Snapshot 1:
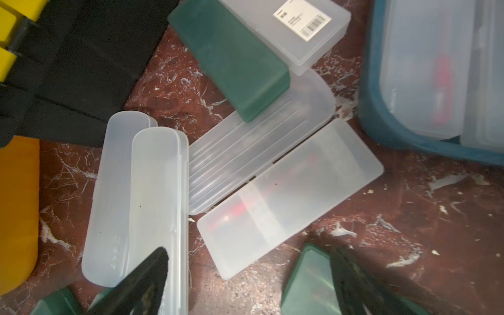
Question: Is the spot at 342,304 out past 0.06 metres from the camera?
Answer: yes

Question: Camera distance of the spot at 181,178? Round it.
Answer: The spot at 181,178 sits about 0.20 metres away.

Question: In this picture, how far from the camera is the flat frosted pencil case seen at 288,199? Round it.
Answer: 0.19 metres from the camera.

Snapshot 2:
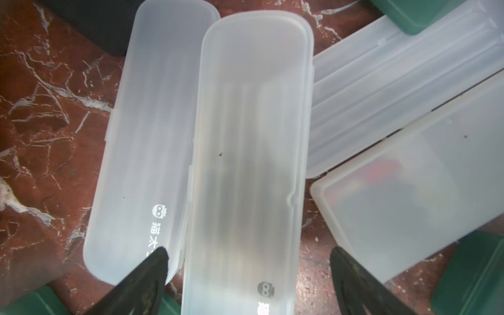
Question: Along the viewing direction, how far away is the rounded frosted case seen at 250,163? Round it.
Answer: Maybe 0.11 metres.

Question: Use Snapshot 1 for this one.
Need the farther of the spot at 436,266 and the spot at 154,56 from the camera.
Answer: The spot at 154,56 is further.

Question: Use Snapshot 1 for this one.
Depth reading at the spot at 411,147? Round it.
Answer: The depth is 0.14 metres.

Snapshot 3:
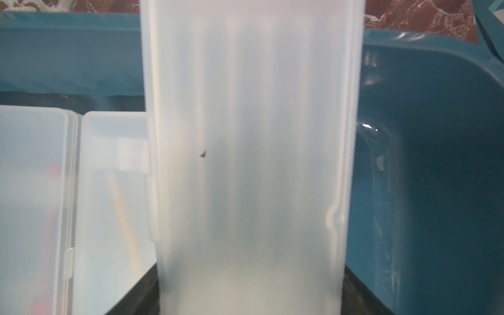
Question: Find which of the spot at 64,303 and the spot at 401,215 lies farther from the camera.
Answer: The spot at 401,215 lies farther out.

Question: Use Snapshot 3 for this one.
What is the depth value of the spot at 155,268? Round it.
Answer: 0.07 metres.

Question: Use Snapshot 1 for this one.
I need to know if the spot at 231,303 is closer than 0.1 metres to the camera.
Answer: no

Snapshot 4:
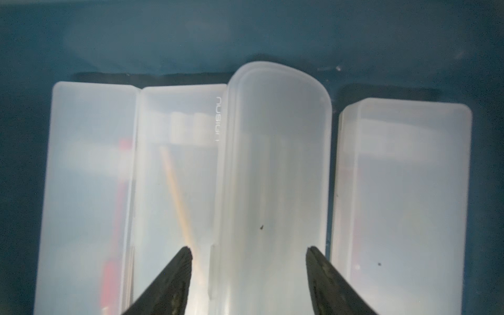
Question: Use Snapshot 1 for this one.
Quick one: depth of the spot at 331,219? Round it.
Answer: 0.20 metres from the camera.

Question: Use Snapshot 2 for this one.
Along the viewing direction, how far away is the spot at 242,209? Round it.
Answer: Depth: 0.11 metres.

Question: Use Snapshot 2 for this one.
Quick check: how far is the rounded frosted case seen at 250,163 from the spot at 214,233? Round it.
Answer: 0.05 metres

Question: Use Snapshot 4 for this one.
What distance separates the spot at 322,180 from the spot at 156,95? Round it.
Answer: Roughly 0.13 metres in a straight line.

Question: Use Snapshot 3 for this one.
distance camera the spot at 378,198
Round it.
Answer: Roughly 0.15 metres from the viewpoint.

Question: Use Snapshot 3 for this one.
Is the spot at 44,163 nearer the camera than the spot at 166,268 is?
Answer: no

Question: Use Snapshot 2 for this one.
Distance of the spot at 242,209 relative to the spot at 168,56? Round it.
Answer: The distance is about 0.13 metres.

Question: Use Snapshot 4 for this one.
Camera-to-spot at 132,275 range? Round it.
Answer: The camera is 0.13 metres from the spot at 132,275.

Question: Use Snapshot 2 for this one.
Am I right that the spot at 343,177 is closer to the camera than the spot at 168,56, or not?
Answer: yes

